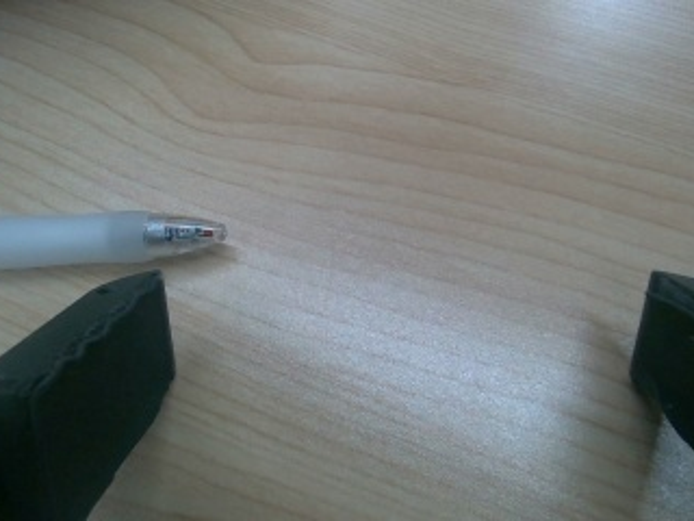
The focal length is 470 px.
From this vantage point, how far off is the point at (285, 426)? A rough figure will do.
9 centimetres
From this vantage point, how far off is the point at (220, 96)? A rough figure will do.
13 centimetres
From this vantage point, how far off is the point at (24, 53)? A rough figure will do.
14 centimetres
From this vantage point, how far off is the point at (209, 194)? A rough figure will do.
12 centimetres
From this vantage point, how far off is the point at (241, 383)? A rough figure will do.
10 centimetres
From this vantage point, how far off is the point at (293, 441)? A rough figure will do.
9 centimetres
